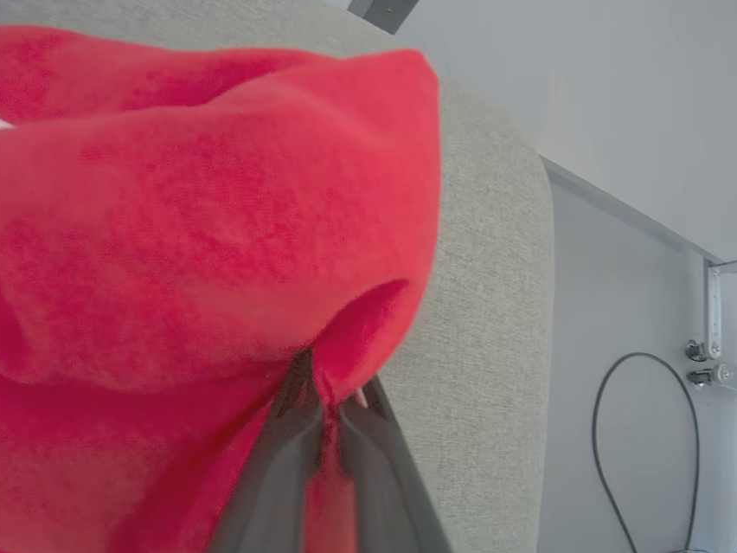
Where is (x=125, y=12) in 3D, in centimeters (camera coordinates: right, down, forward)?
(-11.5, -12.5, 18.8)

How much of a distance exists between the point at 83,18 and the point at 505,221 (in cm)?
25.6

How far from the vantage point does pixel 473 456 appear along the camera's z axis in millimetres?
237

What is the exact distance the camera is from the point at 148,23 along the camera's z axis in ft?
0.631

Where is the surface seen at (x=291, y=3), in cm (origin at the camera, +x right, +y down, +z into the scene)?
(-4.5, -16.0, 24.4)

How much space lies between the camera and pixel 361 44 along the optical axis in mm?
263

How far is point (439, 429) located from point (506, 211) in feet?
0.473

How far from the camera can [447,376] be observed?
0.243 metres

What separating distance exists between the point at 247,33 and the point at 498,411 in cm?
25.1

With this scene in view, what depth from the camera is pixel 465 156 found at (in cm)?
28.9

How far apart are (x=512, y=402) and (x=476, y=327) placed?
1.88 inches

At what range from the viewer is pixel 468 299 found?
261 mm

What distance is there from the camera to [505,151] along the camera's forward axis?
29.5 cm

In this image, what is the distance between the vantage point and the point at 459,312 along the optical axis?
0.256 meters

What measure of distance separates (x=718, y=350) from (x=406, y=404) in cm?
128.8

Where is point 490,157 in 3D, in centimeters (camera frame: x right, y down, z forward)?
(8.0, -7.9, 29.4)

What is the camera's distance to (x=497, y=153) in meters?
0.295
